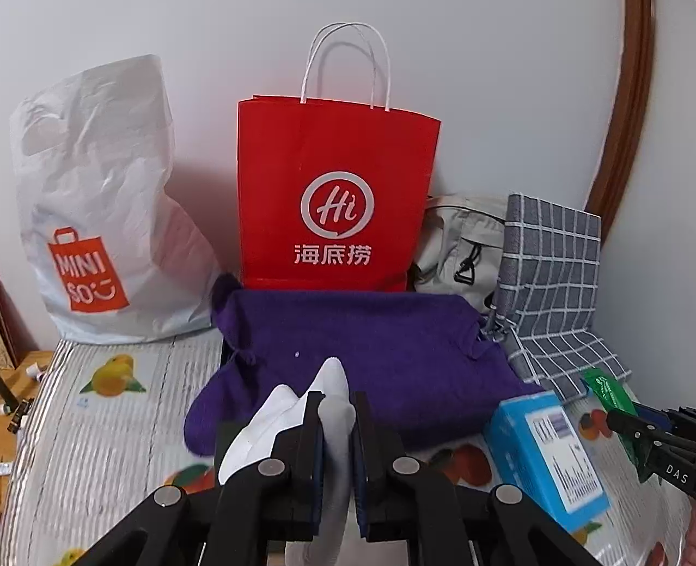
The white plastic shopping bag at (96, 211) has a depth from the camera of 232 mm.
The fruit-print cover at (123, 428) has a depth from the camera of 262 mm.
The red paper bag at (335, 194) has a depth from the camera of 372 mm.
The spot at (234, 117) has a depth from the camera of 401 mm.
